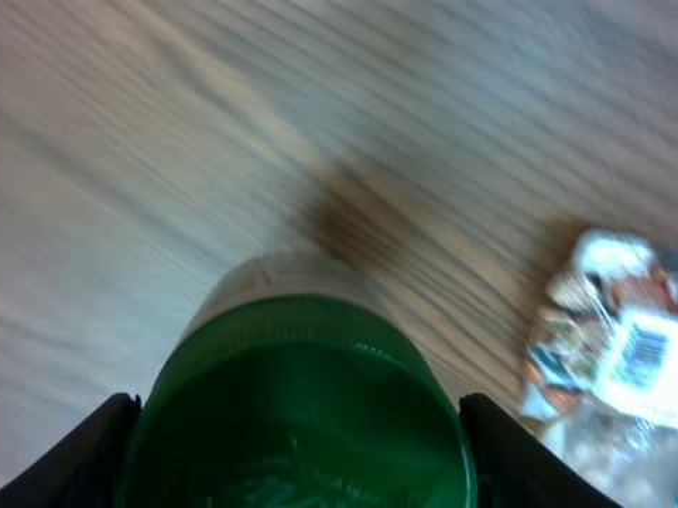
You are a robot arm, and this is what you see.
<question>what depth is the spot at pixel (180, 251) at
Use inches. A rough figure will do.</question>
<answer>8 in</answer>
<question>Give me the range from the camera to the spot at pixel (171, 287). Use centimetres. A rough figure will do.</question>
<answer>22 cm</answer>
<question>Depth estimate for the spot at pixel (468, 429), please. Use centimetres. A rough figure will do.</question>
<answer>9 cm</answer>
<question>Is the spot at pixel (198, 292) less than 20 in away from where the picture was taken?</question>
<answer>yes</answer>
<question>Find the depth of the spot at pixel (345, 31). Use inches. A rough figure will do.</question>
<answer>7 in</answer>
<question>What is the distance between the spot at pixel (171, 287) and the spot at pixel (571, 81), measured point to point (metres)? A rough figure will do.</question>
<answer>0.19 m</answer>
